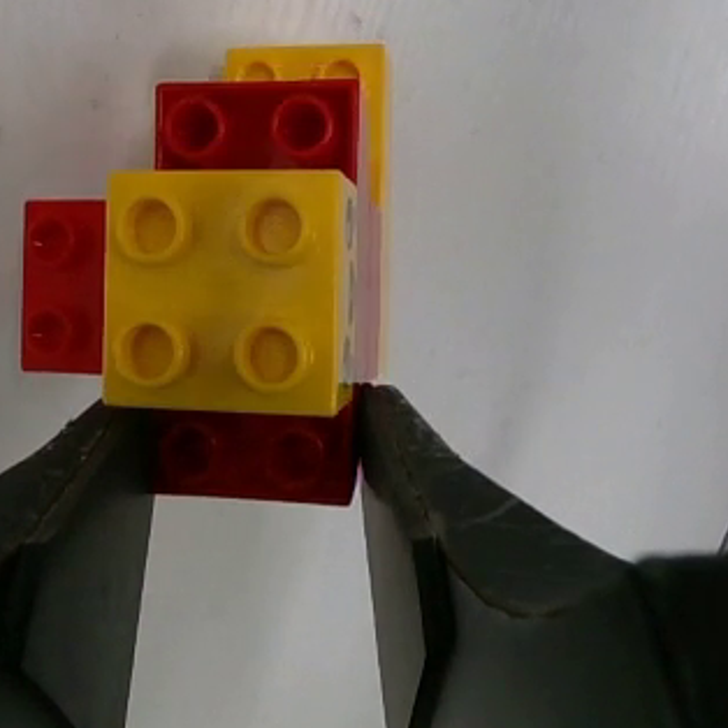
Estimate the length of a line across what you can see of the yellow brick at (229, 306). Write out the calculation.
True size ≈ 3.1 cm
Edge pixels: (229, 172), (229, 411)
Size in the image = 411 - 172 = 239 px
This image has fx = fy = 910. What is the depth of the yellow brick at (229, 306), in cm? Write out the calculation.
Distance = focal length · true size / size in the image = 910 · 3.1 / 239 = 11.8 cm
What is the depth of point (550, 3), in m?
0.22
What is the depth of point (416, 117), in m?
0.21
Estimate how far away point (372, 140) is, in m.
0.17
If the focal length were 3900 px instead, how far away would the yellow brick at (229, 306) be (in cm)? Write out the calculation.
Distance = focal length · true size / size in the image = 3900 · 3.1 / 239 = 50.6 cm
